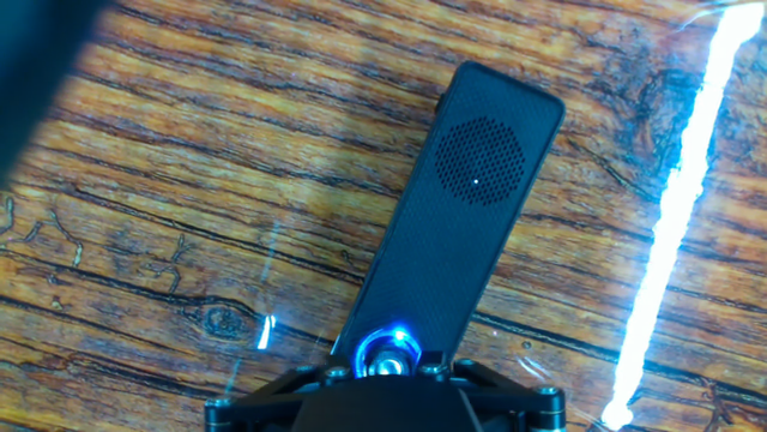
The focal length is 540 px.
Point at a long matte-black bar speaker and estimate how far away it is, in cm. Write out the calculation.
Location: (499, 118)
Endpoints: (404, 328), (514, 79)
Apparent size = √((514 - 404)² + (328 - 79)²) = 272 px
Physical size ≈ 13.7 cm
Distance from the camera = focal length · physical size / apparent size = 540 · 13.7 / 272 = 27.2 cm
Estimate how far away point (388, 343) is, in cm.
28.1
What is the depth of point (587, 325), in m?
0.352
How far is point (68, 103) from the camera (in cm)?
30.7
